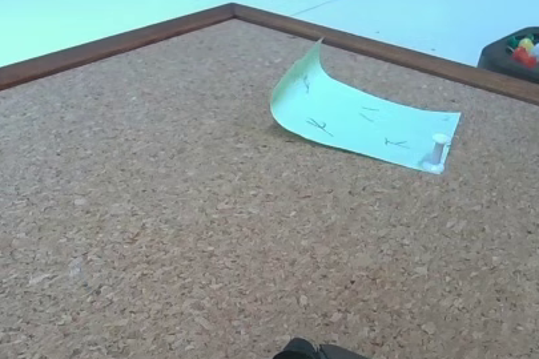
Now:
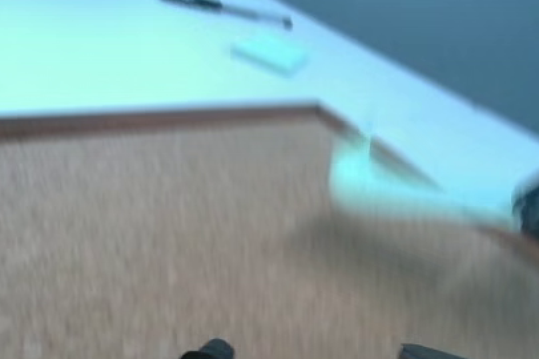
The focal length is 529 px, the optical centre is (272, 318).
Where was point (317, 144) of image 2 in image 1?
[237, 43]
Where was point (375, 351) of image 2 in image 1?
[316, 221]
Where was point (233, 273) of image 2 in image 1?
[149, 186]
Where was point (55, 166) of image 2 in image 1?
out of view
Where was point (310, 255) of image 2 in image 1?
[235, 149]
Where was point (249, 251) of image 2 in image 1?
[166, 162]
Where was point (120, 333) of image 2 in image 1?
[27, 272]
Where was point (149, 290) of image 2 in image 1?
[57, 225]
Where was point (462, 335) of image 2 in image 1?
[417, 182]
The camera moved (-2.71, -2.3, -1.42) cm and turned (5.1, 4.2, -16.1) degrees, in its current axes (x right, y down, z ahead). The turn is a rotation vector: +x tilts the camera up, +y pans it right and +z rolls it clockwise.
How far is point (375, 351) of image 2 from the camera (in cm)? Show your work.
Same point in image 1: (316, 221)
Lens distortion: small
Without the rotation = (316, 221) rotated by (-5.1, -4.2, 16.1) degrees = (296, 279)
Parallax in x = 296 - 375 = -79 px
Pixels from centre = 296 - 272 = 24 px
Depth = (focal length × move right - pixels from centre × move ahead) / parallax = (529 × (-2.71) - 24 × (-1.42)) / (-79) = (-1433.59 - (-34.08)) / (-79) = -1399.51 / (-79) = 17.7 cm
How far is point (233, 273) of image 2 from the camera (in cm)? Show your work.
Same point in image 1: (149, 186)
Lens distortion: small
Without the rotation = (149, 186) rotated by (-5.1, -4.2, 16.1) degrees = (146, 199)
Parallax in x = 146 - 233 = -87 px
Pixels from centre = 146 - 272 = -126 px
Depth = (focal length × move right - pixels from centre × move ahead) / parallax = (529 × (-2.71) - (-126) × (-1.42)) / (-87) = (-1433.59 - 178.92) / (-87) = -1612.51 / (-87) = 18.5 cm
